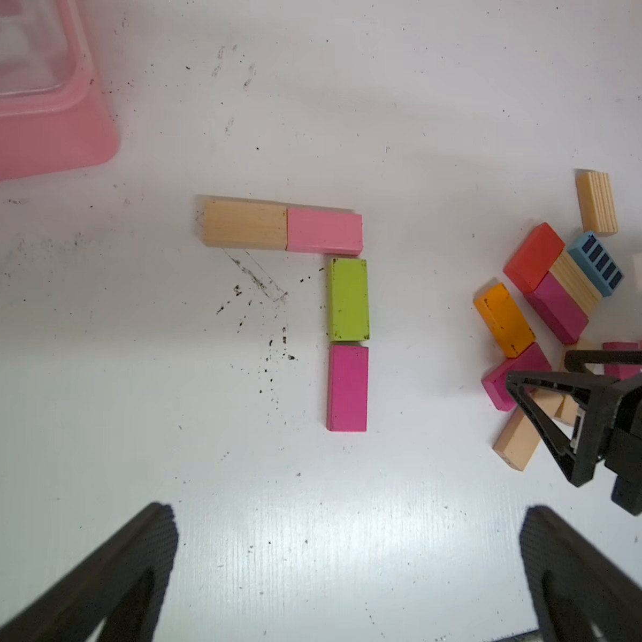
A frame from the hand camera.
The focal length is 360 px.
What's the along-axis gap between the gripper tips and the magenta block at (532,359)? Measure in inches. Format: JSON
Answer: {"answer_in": 7.9}
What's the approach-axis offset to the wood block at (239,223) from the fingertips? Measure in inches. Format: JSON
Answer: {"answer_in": 7.9}
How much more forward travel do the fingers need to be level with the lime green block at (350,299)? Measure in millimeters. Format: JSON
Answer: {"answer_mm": 190}
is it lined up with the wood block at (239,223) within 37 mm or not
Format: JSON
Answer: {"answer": false}
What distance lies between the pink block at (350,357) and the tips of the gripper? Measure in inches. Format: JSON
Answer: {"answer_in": 7.0}
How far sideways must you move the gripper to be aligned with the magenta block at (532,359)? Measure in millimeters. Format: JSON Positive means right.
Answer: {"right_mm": 158}
